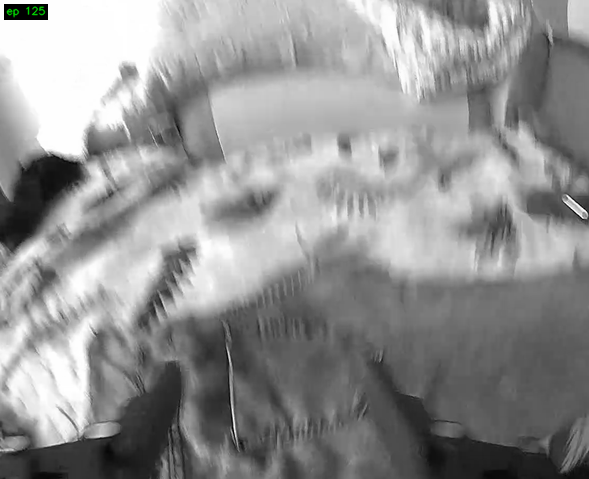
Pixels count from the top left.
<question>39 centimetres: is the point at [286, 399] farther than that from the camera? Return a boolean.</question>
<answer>False</answer>
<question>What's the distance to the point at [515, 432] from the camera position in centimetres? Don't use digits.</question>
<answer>Nineteen centimetres.</answer>
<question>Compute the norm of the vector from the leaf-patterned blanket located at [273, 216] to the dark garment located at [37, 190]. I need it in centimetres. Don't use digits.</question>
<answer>Sixty-two centimetres.</answer>
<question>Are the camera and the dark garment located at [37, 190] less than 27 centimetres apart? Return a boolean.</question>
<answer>False</answer>
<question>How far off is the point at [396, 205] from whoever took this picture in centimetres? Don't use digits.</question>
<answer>Forty-eight centimetres.</answer>
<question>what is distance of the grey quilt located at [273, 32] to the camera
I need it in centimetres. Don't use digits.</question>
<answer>Sixty centimetres.</answer>
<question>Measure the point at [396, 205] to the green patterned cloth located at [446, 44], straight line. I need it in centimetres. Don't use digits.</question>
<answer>Forty-one centimetres.</answer>
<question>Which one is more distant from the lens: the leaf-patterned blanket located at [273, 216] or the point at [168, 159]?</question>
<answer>The point at [168, 159].</answer>
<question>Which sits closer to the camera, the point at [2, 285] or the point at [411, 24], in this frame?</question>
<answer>The point at [2, 285].</answer>
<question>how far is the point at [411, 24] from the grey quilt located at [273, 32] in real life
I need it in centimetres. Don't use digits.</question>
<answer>Thirty centimetres.</answer>
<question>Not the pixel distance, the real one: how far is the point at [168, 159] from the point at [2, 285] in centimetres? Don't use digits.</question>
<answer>Forty-seven centimetres.</answer>
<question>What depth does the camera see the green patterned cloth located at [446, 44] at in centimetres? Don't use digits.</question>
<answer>Fifty-three centimetres.</answer>
